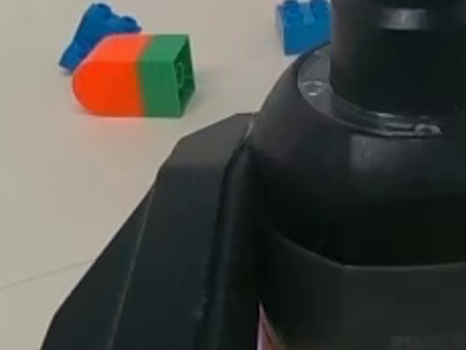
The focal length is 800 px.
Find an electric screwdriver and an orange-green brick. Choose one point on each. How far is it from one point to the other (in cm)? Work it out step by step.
Electric screwdriver: at (406, 181), depth ≈ 7.4 cm
Orange-green brick: at (136, 75), depth ≈ 36.9 cm
Gap across the image ≈ 9.8 cm
Depth gap = 36.9 − 7.4 = 29.5 cm
Total distance = √(gap across the image² + depth gap²) = √(9.8² + 29.5²) = 31.1 cm
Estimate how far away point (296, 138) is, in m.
0.079
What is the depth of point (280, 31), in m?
0.443
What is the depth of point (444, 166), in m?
0.075
